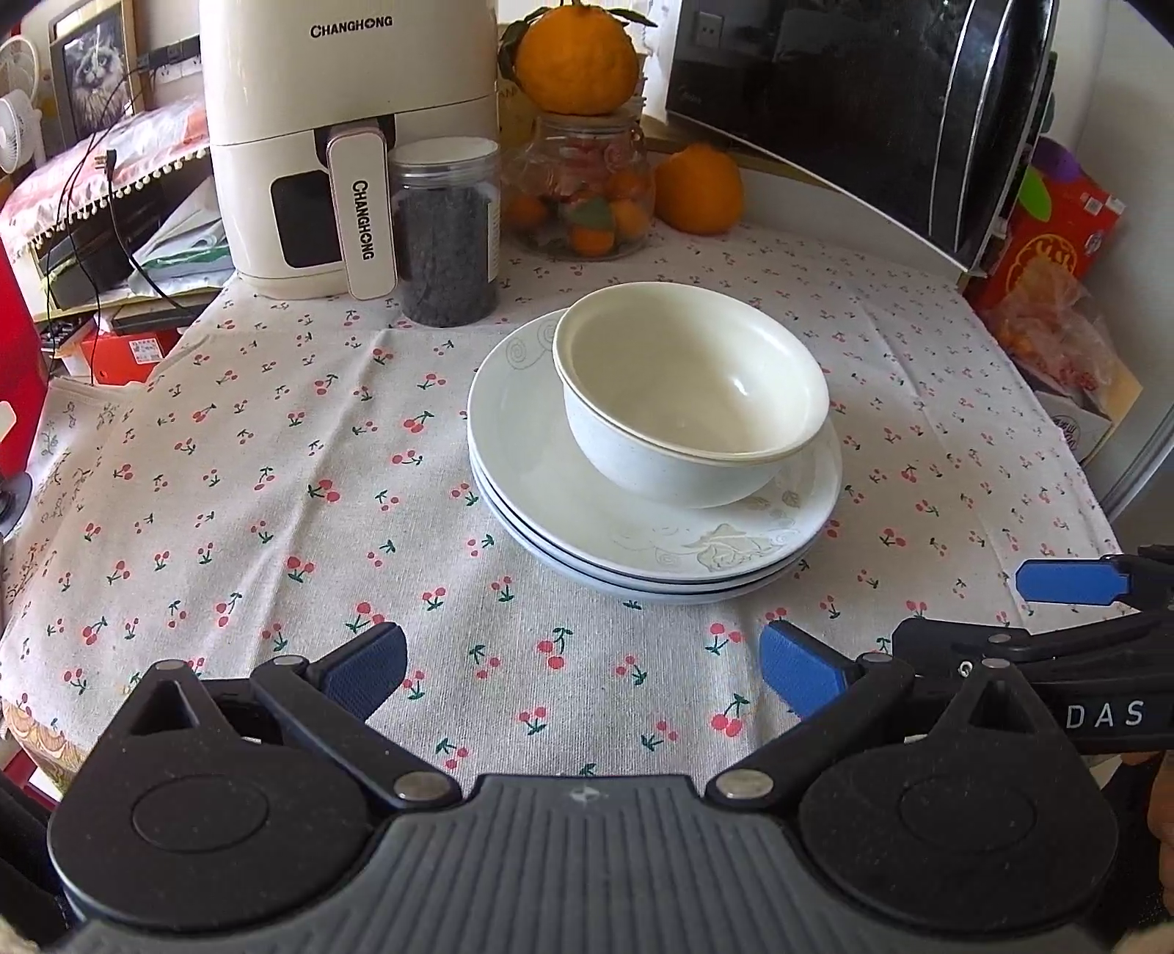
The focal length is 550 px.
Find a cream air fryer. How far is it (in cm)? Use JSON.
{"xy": [332, 133], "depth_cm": 25.9}
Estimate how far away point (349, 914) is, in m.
0.04
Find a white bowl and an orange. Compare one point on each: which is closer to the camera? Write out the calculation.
White bowl: pixel (688, 390), depth ≈ 25.5 cm
Orange: pixel (574, 59), depth ≈ 29.6 cm
Compare the depths: 25.5 < 29.6
Closer: white bowl
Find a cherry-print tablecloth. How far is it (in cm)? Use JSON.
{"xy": [257, 477], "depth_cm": 25.9}
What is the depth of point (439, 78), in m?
0.28
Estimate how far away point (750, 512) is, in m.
0.24
